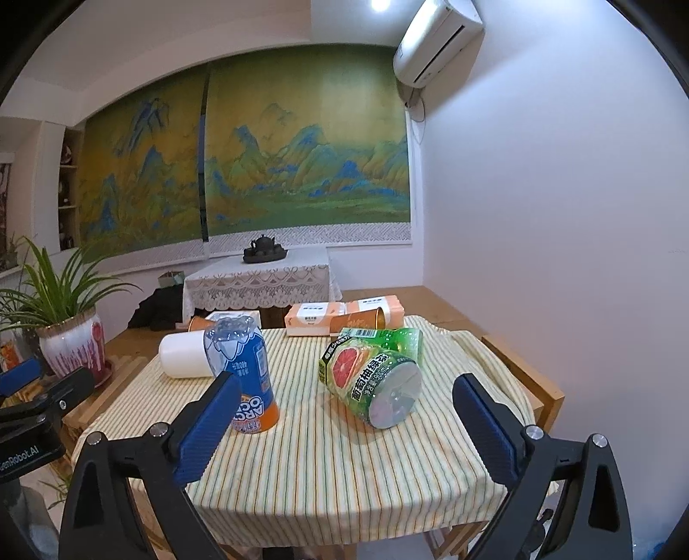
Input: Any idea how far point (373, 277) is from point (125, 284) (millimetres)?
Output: 2130
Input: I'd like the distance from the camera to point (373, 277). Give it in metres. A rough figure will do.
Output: 1.95
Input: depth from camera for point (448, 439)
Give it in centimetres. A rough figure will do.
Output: 25
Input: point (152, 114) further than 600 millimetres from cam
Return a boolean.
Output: True
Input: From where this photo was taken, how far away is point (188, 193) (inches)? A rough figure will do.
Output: 63
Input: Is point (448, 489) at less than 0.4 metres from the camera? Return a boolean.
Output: True
